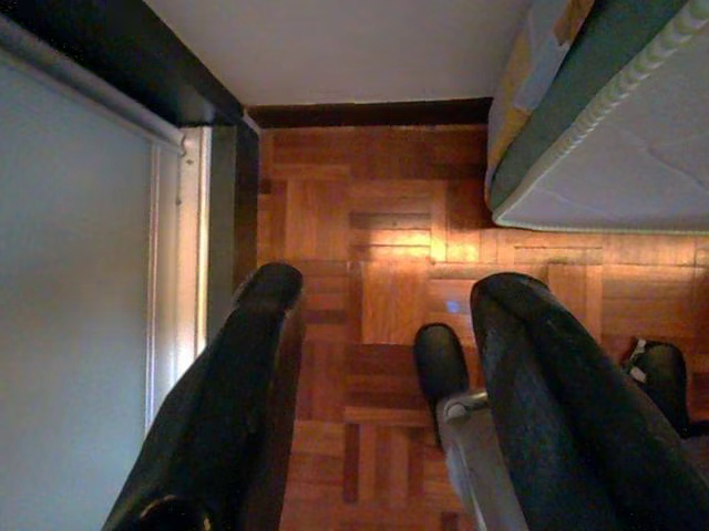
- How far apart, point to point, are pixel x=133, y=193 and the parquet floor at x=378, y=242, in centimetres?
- Roughly 34 centimetres
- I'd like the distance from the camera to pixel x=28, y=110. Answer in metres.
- Roughly 0.37 metres
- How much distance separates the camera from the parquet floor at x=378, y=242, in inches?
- Roughly 27 inches
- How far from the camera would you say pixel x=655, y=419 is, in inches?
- Roughly 2 inches
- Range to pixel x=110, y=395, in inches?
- Roughly 20 inches
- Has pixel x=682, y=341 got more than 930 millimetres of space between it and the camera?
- No
